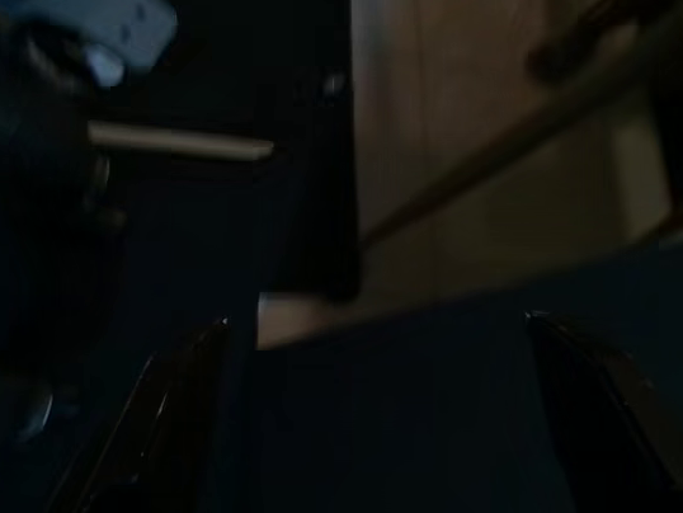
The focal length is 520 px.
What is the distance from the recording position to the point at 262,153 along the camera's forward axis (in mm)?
993

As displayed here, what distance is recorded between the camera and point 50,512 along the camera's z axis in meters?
0.067

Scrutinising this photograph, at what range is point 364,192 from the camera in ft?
3.549

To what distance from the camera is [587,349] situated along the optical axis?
88 mm

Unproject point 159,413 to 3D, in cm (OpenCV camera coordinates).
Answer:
(-2.7, 2.3, 7.6)

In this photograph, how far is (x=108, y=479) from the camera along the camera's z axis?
0.068 meters

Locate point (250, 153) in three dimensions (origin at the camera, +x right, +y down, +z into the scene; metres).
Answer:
(-0.176, -0.200, 0.983)

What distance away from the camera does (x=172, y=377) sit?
0.082 m

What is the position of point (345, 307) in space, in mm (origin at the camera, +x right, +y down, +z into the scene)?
(8, 101, 1020)

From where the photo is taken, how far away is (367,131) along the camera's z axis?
1110 mm

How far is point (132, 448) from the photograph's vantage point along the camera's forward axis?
0.229ft

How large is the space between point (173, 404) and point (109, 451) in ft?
0.035

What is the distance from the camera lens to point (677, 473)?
66 millimetres
